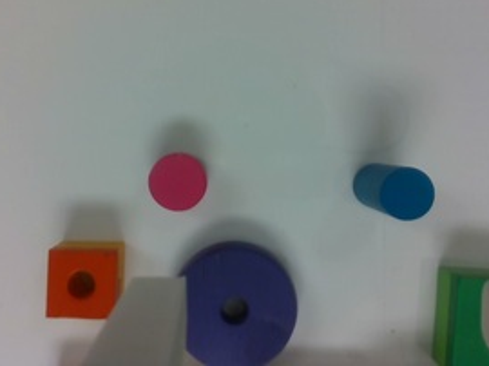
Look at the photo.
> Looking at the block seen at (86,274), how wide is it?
Roughly 4.3 cm.
